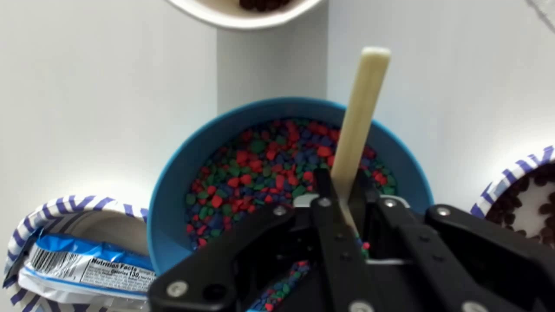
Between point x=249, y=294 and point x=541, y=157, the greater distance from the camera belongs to point x=541, y=157.
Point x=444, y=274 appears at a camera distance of 8.0 centimeters.
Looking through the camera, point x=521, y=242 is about 10.2 centimeters away.
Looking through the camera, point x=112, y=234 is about 26.3 centimeters away.
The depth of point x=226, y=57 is 22.6 centimeters.
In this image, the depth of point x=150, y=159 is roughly 24.7 centimeters.
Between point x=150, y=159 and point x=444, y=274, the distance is 22.1 centimeters.
